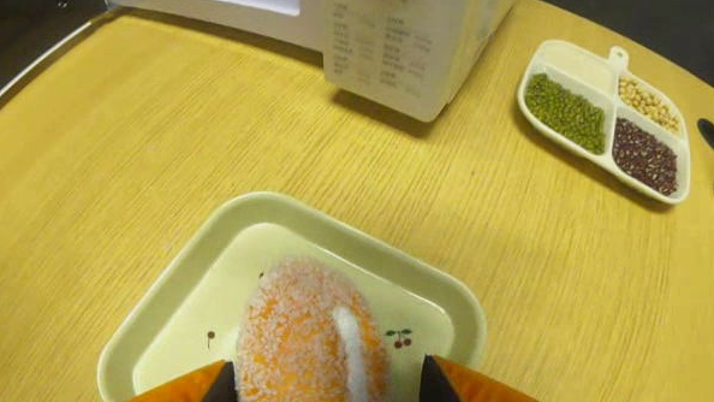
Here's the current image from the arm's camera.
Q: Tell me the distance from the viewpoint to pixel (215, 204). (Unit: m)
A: Roughly 0.204 meters from the viewpoint.
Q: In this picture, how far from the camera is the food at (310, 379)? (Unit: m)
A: The food at (310, 379) sits about 0.117 meters away.
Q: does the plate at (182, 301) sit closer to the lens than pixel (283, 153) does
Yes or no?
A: Yes.
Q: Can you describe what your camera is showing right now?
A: A rounded orange item with a crumbly coating and a white stripe sits on a pale tray on a wooden table, with a divided dish of beans or seeds and part of a white appliance behind it.
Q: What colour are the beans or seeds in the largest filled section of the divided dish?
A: Green
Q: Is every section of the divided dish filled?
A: No, one section of the divided dish is empty.
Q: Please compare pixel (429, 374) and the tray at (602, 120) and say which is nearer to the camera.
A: It's pixel (429, 374).
